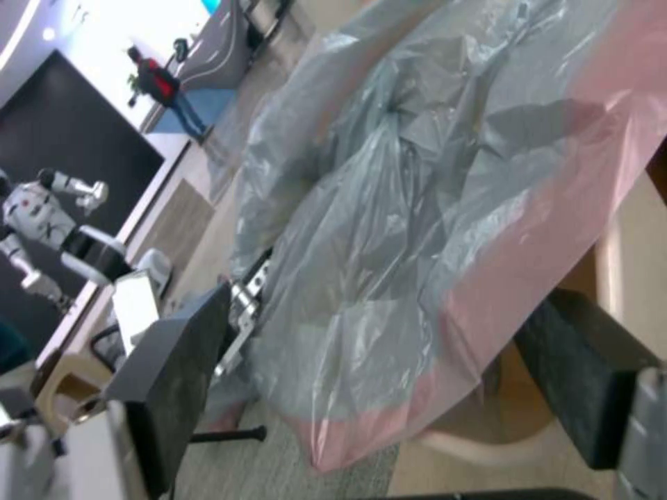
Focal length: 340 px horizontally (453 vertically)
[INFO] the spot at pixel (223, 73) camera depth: 425.2 centimeters
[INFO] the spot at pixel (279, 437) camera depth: 87.3 centimeters
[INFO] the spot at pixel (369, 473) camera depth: 65.8 centimeters
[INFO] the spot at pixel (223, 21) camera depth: 423.8 centimeters
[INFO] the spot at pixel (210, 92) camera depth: 415.6 centimeters
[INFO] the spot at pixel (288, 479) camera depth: 78.4 centimeters
